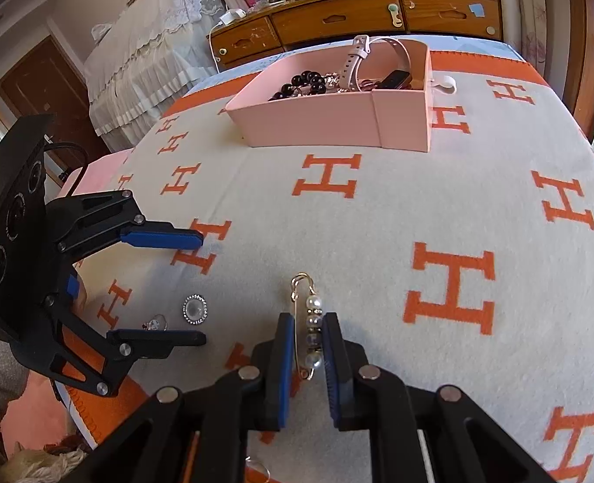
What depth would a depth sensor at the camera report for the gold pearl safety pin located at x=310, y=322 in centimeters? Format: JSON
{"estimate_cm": 12.5}
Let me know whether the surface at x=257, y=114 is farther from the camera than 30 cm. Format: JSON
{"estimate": false}
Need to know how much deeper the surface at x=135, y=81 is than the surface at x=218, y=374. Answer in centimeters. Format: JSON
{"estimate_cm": 100.3}
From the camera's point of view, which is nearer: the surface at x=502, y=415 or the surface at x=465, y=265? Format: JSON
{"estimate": "surface at x=502, y=415"}
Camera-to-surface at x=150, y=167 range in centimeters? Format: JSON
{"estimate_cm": 33.1}
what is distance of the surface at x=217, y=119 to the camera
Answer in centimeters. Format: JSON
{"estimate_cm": 32.7}
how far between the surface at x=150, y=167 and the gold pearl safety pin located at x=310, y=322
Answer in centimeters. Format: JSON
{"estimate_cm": 33.3}
